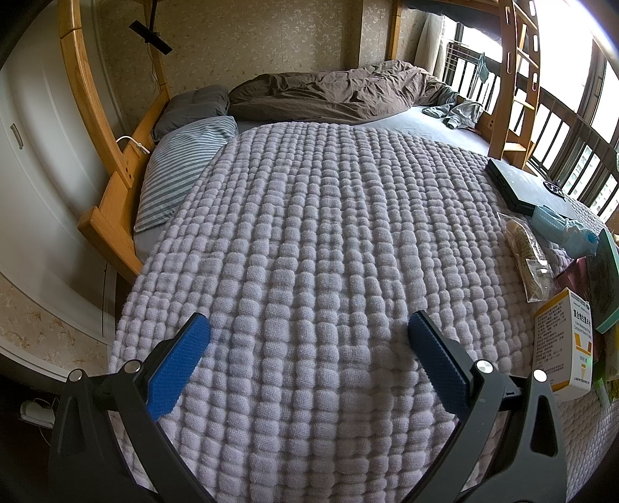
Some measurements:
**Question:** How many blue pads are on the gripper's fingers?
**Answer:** Two

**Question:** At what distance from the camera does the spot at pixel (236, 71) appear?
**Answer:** 141.4 cm

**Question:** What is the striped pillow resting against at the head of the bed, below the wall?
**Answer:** The wooden bed frame

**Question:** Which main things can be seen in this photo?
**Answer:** A wooden bed with a quilted grey cover, pillows, a crumpled brown blanket, a wooden ladder, a window with railings, a small white-and-yellow box, a clear plastic packet and a gripper.

